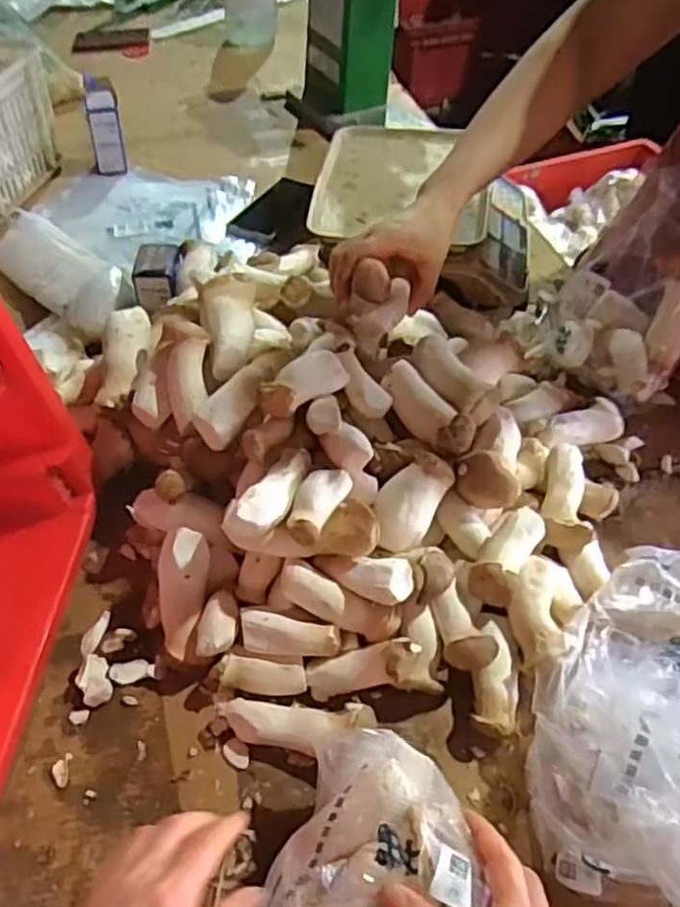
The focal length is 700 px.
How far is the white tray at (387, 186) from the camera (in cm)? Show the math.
Edges: (315, 183), (487, 194)
Real span: about 22.9 cm
Span in the image = sqrt((487 - 315)^2 + (194 - 183)^2) = 172 px
Distance = focal length * real span / span in the image = 700 * 22.9 / 172 = 93.2 cm
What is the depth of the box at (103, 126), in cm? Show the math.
Edges: (96, 77), (113, 176)
Real span: about 15.8 cm
Span in the image = sqrt((113 - 96)^2 + (176 - 77)^2) = 100 px
Distance = focal length * real span / span in the image = 700 * 15.8 / 100 = 110.6 cm
